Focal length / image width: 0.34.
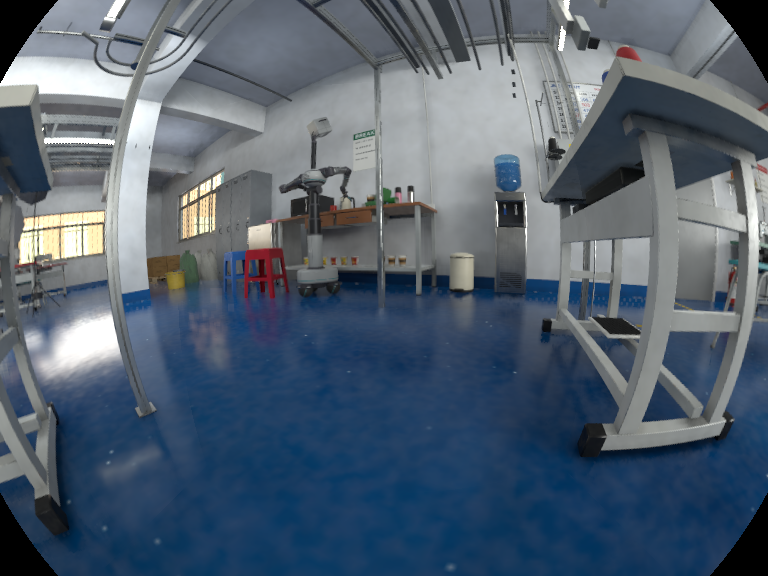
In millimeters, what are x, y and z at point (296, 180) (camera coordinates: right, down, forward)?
(-904, -1110, 2451)

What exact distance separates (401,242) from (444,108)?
68.78 inches

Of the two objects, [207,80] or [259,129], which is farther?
[259,129]

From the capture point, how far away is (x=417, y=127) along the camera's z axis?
2.73 meters

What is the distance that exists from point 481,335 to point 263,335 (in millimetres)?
1154

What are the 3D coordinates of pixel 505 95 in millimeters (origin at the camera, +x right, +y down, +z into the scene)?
(1387, -2198, 2201)

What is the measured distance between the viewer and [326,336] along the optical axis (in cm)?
131.5

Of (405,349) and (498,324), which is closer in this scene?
(405,349)

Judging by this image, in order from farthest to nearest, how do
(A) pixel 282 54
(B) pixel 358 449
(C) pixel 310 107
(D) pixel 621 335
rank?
(C) pixel 310 107
(A) pixel 282 54
(D) pixel 621 335
(B) pixel 358 449

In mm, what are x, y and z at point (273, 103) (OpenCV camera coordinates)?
(-2047, -3417, 3715)

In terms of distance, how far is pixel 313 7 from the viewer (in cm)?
88.8

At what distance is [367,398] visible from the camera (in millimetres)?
741

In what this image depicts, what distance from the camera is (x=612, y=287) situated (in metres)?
1.02

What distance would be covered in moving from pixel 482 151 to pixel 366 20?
2188 millimetres

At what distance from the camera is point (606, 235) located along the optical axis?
53.9 centimetres

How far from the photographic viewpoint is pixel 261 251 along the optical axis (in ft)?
7.74

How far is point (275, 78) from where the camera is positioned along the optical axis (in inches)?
116.51

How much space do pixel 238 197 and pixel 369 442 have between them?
434.7 cm

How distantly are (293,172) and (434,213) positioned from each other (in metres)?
2.38

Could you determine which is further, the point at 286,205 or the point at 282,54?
the point at 286,205

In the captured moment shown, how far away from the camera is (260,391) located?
2.456 feet

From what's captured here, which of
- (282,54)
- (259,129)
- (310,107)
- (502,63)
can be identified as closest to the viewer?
(502,63)

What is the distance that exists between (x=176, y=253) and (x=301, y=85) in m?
6.28
